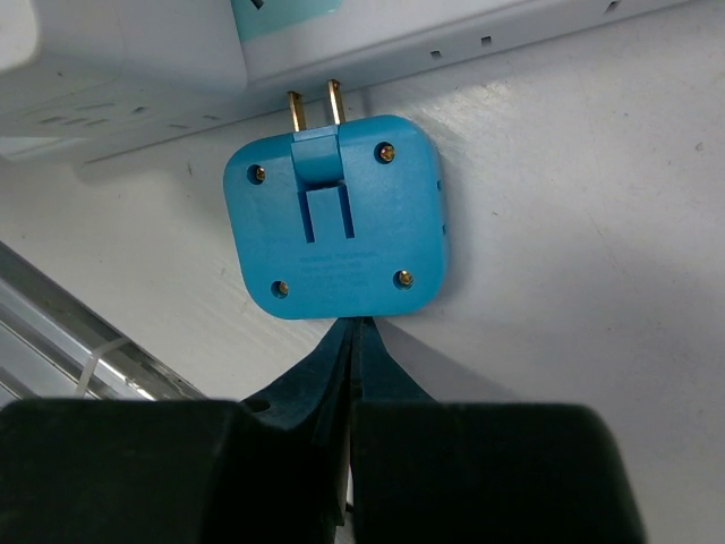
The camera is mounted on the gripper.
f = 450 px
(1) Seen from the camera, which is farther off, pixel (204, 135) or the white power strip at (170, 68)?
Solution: pixel (204, 135)
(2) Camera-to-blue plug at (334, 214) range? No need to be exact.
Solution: approx. 13 centimetres
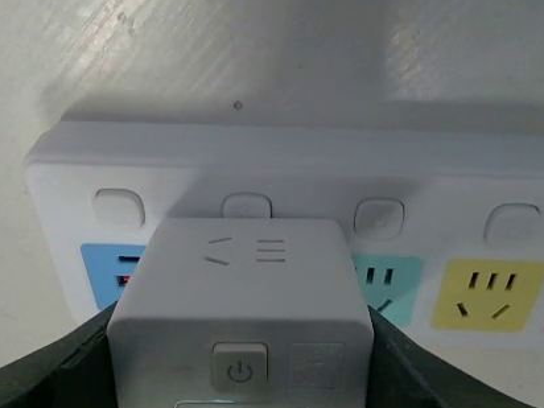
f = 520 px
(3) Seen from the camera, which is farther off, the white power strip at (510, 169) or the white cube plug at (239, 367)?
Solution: the white power strip
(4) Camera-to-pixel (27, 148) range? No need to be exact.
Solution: approx. 19 centimetres
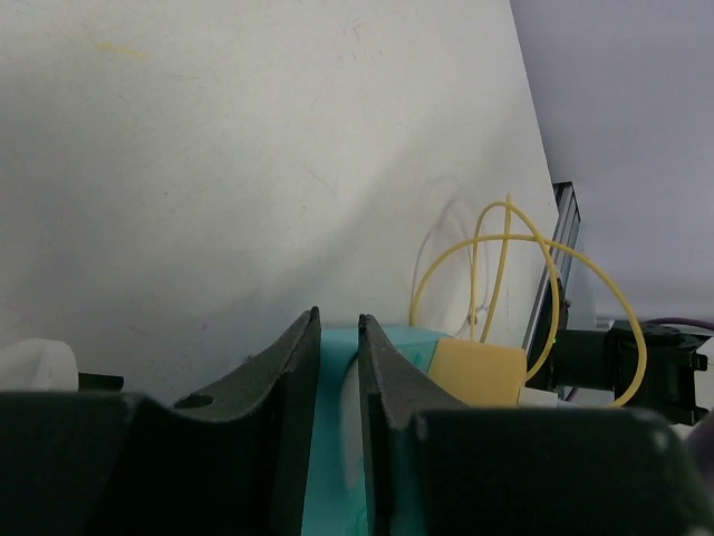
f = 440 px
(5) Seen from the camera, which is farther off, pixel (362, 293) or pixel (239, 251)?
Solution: pixel (362, 293)
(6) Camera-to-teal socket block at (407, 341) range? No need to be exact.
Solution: approx. 20 centimetres
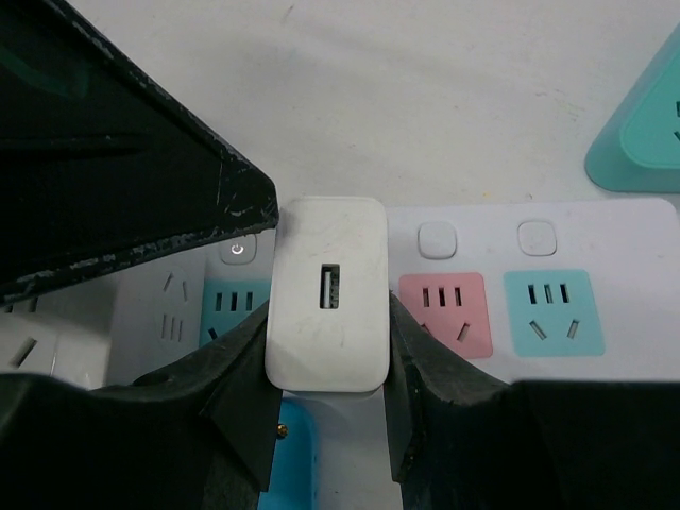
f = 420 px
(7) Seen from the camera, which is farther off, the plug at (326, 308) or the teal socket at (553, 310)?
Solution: the teal socket
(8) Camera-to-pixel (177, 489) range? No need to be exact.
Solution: approx. 6 centimetres
